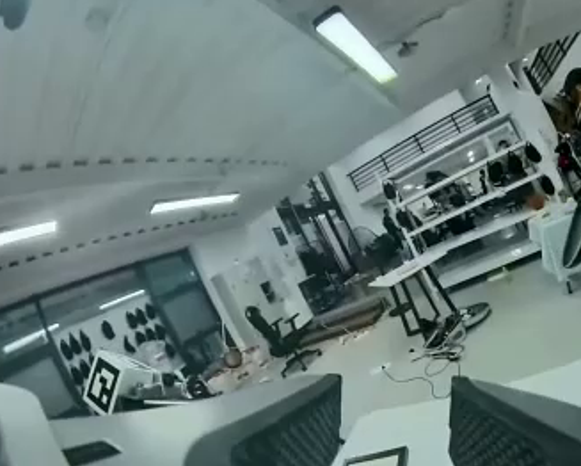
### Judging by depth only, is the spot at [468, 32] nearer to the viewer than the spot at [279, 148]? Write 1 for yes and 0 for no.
1

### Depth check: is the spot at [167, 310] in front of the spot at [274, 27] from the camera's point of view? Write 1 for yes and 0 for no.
0

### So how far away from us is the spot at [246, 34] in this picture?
Roughly 1.86 m.

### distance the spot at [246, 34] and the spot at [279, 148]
Roughly 2.01 m.

